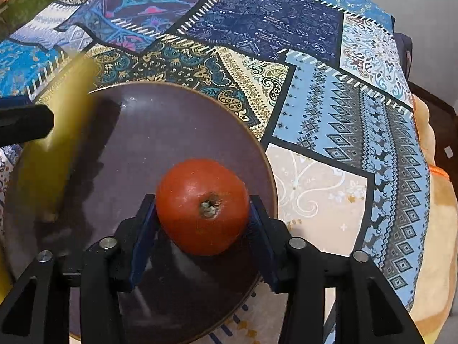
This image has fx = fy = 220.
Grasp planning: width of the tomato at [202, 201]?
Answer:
1.8 in
